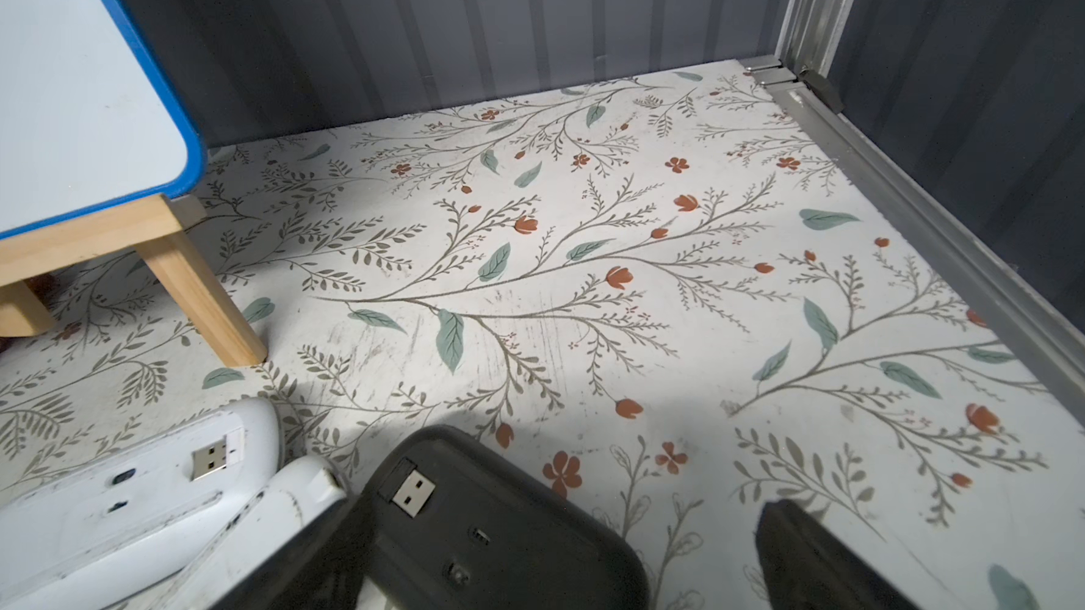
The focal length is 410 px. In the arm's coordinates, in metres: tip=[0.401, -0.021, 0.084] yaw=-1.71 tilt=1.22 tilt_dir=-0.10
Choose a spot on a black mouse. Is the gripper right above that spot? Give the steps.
Black mouse: at (508, 562)
Going straight down, the gripper lands at: (582, 569)
Offset right in the picture ≈ -0.025 m
Offset up in the picture ≈ 0.003 m
Picture right, in the arm's axes = (cos(yaw), sin(yaw)) = (cos(-1.71), sin(-1.71)) = (-0.139, -0.990)
Picture up, in the arm's axes = (-sin(yaw), cos(yaw)) = (0.990, -0.139)
Move = offset right · picture right + offset up · picture up = -0.025 · (-0.139, -0.990) + 0.003 · (0.990, -0.139) = (0.006, 0.024) m
Goal = tip + move = (0.401, -0.021) + (0.006, 0.024) = (0.407, 0.003) m
Length of the move = √(0.006² + 0.024²) = 0.025 m
Lined up (within 0.02 m)? 0.025 ≥ 0.02, so no
